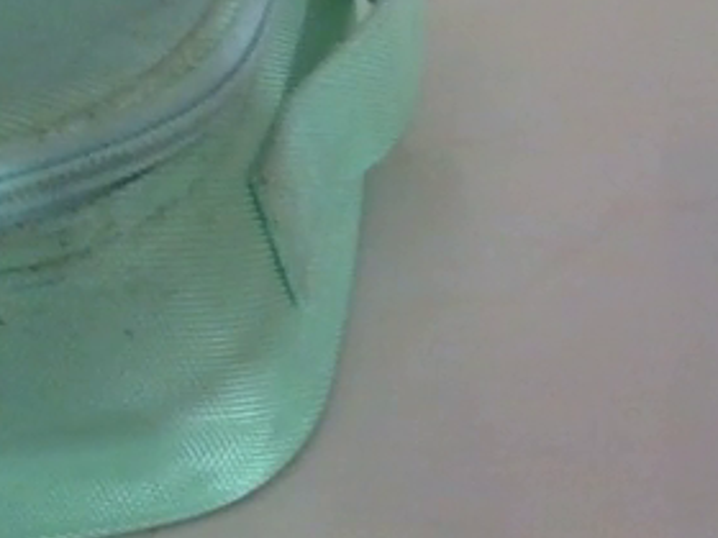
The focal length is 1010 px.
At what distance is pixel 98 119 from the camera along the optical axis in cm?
17.1

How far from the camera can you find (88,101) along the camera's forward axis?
0.578 ft

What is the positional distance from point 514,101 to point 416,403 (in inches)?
4.98

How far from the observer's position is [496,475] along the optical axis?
20.9 centimetres

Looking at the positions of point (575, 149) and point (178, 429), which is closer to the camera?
point (178, 429)

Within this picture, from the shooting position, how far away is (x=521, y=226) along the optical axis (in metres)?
0.270

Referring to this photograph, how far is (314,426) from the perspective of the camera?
0.232 meters

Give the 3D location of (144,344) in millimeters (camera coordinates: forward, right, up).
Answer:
(188, -37, -14)

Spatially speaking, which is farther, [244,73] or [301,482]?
[301,482]

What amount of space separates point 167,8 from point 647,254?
0.126m

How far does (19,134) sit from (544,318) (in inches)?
4.86

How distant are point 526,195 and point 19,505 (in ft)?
0.492

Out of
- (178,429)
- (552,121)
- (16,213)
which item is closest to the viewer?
(16,213)

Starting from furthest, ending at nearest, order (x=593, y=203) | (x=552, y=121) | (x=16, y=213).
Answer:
(x=552, y=121) > (x=593, y=203) > (x=16, y=213)

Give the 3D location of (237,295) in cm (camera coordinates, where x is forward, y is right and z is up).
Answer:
(19.6, -2.2, -0.5)

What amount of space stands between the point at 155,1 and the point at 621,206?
0.129m

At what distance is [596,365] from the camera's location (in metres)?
0.226

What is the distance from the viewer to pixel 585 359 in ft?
0.749

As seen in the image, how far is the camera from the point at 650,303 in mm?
237

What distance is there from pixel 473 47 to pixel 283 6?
14.9cm

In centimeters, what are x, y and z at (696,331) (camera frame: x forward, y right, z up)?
(22.6, 7.8, -1.4)

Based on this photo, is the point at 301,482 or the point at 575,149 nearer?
the point at 301,482

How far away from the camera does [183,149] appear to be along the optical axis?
6.88 inches
